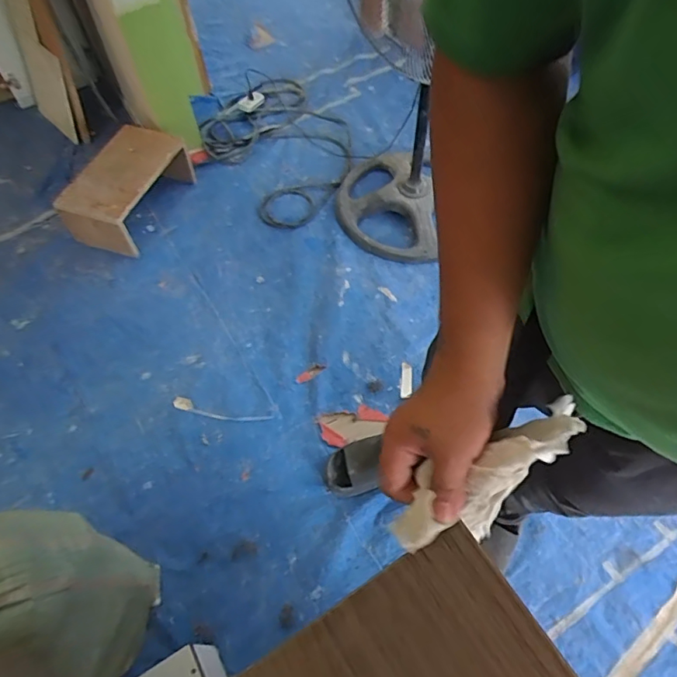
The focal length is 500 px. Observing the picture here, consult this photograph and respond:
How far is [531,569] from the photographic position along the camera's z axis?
1063 millimetres

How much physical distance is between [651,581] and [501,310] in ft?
3.36

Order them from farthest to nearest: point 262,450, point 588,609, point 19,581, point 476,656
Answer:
point 262,450
point 588,609
point 19,581
point 476,656

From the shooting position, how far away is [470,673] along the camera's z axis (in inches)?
13.30

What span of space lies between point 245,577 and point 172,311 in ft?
2.53

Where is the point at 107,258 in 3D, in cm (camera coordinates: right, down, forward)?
(-73.5, -25.6, 160.2)

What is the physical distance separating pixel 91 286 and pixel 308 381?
0.76 metres

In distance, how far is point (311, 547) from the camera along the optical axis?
112.1 cm

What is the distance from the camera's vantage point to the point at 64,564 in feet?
2.42

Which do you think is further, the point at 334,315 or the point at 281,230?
the point at 281,230

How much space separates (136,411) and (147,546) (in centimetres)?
34.9

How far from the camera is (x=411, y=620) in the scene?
0.35 metres

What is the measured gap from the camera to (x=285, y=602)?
3.469 feet

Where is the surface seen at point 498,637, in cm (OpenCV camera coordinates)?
(11.2, 20.9, 35.2)

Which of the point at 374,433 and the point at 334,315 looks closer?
the point at 374,433

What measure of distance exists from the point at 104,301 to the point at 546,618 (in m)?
1.40

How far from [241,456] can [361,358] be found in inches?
15.99

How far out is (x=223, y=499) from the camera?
1.19 metres

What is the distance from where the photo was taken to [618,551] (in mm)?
1073

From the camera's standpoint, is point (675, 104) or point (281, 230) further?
point (281, 230)

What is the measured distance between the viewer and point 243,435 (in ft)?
4.16

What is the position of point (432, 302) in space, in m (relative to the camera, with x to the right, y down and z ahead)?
(0.280, -0.107, 1.496)

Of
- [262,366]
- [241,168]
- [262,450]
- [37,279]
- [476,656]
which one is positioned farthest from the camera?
[241,168]
